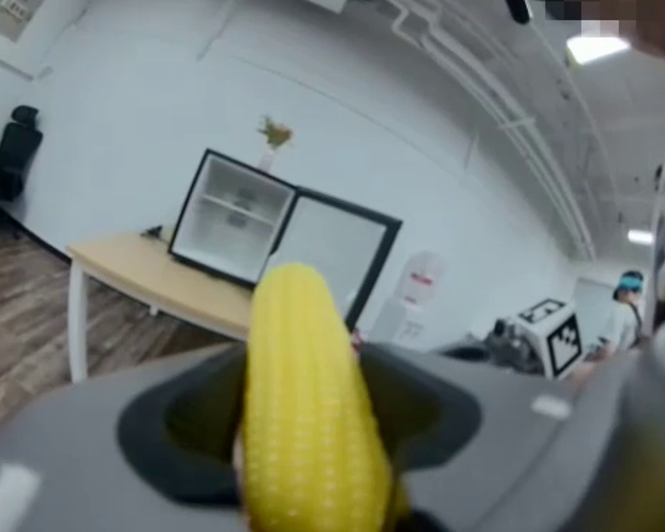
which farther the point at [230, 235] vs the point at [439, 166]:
the point at [439, 166]
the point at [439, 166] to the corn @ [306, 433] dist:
231.0 cm
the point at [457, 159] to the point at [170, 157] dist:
257.6 cm
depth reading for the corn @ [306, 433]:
8.1 cm
